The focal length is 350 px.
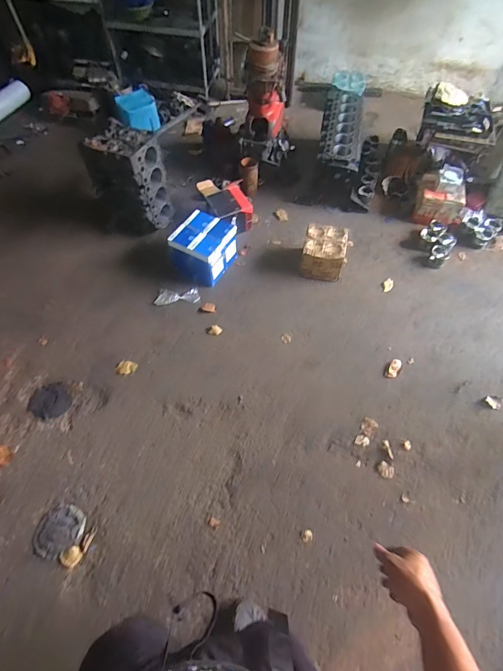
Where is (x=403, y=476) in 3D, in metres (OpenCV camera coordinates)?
(0.589, 0.545, 1.347)

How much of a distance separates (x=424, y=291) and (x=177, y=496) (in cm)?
149.3

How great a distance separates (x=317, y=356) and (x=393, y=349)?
1.168ft

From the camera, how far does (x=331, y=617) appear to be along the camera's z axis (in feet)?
3.691

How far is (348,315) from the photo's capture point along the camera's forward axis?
1732 millimetres

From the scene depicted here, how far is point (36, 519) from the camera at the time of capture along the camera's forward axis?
129.0 cm

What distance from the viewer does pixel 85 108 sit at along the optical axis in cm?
232.0

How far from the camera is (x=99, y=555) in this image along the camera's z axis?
4.029 ft

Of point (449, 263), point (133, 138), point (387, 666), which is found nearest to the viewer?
point (387, 666)

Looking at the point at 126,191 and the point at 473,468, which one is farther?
the point at 126,191

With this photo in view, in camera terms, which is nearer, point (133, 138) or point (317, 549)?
point (317, 549)

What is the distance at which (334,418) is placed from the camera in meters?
1.471

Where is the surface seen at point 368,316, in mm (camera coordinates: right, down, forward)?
(574, -94, 1716)

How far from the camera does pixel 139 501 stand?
51.48 inches

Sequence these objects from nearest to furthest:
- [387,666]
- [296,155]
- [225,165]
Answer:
[387,666]
[296,155]
[225,165]

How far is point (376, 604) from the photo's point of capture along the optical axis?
3.754ft

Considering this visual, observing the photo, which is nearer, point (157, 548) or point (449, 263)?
point (157, 548)

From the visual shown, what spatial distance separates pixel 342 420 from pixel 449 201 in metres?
1.326

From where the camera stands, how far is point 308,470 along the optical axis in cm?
136.5

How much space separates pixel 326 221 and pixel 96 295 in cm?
133.5

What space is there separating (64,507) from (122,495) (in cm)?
21.4

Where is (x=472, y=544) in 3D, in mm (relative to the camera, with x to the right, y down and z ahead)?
(788, 746, 1247)

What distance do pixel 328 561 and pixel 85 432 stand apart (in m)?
1.060
